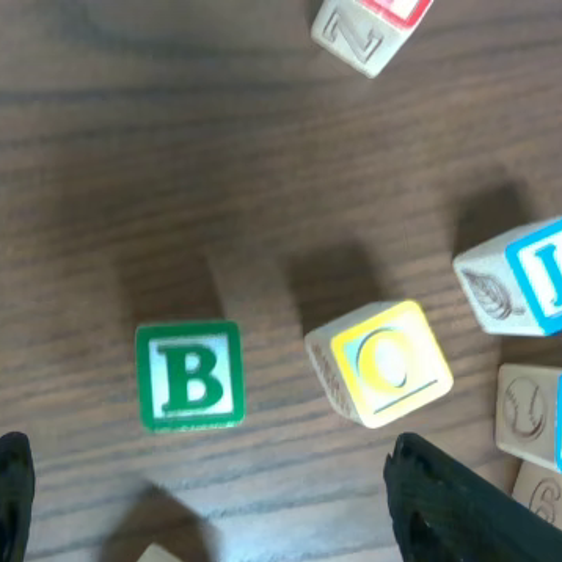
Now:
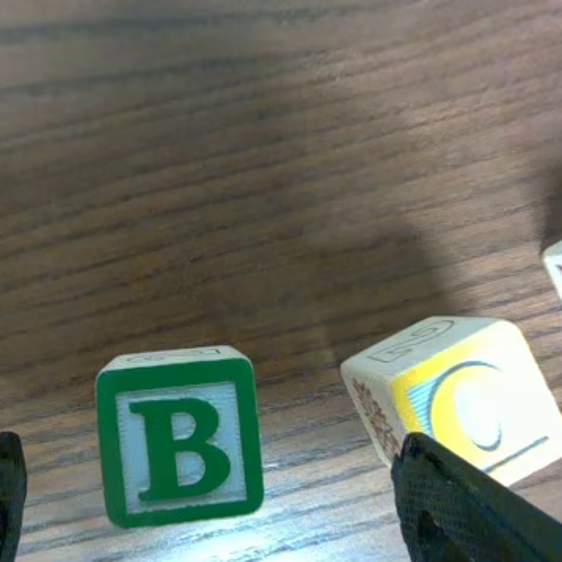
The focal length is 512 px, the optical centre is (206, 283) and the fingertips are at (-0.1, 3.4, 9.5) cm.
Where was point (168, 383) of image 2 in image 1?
[183, 334]
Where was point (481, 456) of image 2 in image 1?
[393, 391]
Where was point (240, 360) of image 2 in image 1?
[232, 323]
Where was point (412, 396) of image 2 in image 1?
[346, 349]
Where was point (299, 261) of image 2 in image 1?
[276, 262]
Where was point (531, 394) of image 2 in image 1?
[427, 351]
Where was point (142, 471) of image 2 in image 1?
[164, 391]
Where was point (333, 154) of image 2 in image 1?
[302, 186]
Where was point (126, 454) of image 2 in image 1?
[154, 379]
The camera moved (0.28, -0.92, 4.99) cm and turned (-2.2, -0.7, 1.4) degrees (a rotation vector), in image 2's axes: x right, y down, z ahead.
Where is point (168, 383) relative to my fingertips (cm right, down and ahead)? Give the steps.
In image 1: (183, 334)
Lens distortion: small
With the camera's turn undone = (183, 334) rotated by (2.2, 0.7, -1.4) degrees = (190, 315)
Shift in y = 315 - 383 = -68 px
Pixels from centre = 315 - 283 = 32 px
Depth = (focal length * move down - pixels from centre * move ahead) / shift = (512 * (-0.92) - 32 * 4.99) / (-68) = (-471.04 - 159.68) / (-68) = -630.72 / (-68) = 9.3 cm
Right of the camera = (x - centre x) * depth / focal length = (168 - 206) * 9.3 / 512 = -0.7 cm
Down from the camera = (y - centre y) * depth / focal length = (383 - 283) * 9.3 / 512 = 1.8 cm
From the fingertips = (right, down, depth) - fingertips = (-0.7, 1.8, 9.3) - (-0.1, 3.4, 9.5) = (-0.6, -1.6, -0.2) cm
Would the fingertips close on that exact spot? maybe
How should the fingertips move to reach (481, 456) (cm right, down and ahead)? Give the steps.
In image 1: (393, 391)
Lens distortion: small
With the camera's turn undone = (393, 391) rotated by (2.2, 0.7, -1.4) degrees = (401, 366)
Shift in y = 366 - 456 = -90 px
Pixels from centre = 366 - 283 = 83 px
Depth = (focal length * move down - pixels from centre * move ahead) / shift = (512 * (-0.92) - 83 * 4.99) / (-90) = (-471.04 - 414.17) / (-90) = -885.21 / (-90) = 9.8 cm
Right of the camera = (x - centre x) * depth / focal length = (481 - 206) * 9.8 / 512 = 5.3 cm
Down from the camera = (y - centre y) * depth / focal length = (456 - 283) * 9.8 / 512 = 3.3 cm
From the fingertips = (right, down, depth) - fingertips = (5.3, 3.3, 9.8) - (-0.1, 3.4, 9.5) = (5.4, -0.1, 0.3) cm
Would the fingertips close on that exact spot? no
